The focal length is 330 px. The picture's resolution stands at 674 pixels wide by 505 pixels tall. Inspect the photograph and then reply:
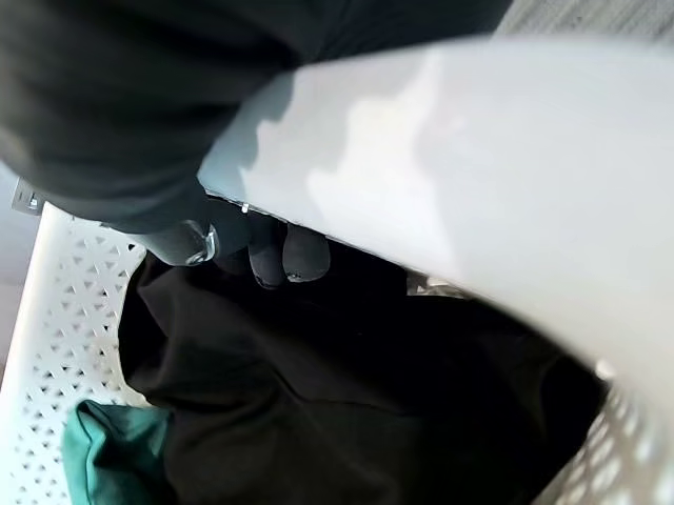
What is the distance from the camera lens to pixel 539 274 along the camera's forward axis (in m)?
0.05

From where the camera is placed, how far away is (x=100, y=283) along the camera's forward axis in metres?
0.18

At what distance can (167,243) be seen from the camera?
3.46 inches

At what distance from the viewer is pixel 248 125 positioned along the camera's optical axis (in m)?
0.06

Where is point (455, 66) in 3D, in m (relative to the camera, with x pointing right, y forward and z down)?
(0.017, 0.042, -0.025)

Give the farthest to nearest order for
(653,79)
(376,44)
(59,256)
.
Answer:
(59,256) → (376,44) → (653,79)

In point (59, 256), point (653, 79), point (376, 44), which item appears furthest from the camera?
point (59, 256)

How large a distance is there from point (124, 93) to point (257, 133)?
0.02 meters

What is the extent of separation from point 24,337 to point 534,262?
0.21 meters

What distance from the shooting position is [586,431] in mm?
98

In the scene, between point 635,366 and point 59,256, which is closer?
point 635,366

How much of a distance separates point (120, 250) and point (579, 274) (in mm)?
188

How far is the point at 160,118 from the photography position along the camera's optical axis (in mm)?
53

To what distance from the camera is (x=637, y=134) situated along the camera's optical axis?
1.37 inches

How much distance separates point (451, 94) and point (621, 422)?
6.0 centimetres

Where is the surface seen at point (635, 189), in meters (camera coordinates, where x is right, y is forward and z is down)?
(0.035, 0.037, -0.009)

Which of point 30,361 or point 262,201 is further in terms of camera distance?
point 30,361

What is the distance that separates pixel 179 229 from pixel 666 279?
0.09 metres

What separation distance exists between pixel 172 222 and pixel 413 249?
0.06 metres

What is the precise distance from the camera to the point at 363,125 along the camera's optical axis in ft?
0.17

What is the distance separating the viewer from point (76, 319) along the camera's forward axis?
177 mm

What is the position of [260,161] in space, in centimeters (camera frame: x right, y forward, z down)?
(-1.2, 6.5, -2.1)
